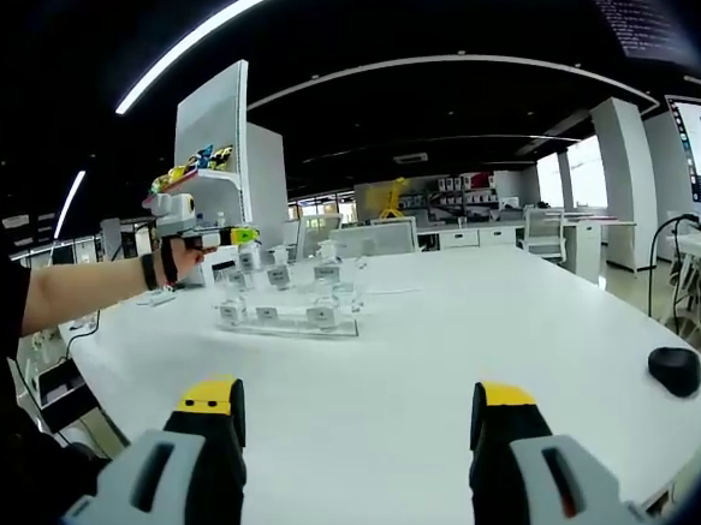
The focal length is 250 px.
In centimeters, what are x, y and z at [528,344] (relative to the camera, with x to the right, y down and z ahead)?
(24.9, 11.5, 28.0)

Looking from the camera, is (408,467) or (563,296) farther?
(563,296)

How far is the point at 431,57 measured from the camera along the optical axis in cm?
202.7

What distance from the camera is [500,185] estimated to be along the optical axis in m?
5.164

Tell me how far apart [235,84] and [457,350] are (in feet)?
5.574

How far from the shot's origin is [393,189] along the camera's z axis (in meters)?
2.670

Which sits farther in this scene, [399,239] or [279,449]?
[399,239]

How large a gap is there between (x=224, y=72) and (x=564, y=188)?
6.363 m

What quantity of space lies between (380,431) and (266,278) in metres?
0.405

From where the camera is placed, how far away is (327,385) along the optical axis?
28.4 cm

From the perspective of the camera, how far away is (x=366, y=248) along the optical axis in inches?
52.92

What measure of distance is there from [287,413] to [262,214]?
133.44 inches

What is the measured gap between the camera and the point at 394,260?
43.67 inches

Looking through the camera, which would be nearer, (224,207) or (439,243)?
(224,207)

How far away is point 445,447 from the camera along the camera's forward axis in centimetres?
16.1

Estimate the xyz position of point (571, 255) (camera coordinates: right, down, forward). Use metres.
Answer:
(2.349, -0.080, 1.940)

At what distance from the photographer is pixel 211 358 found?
36.6 cm
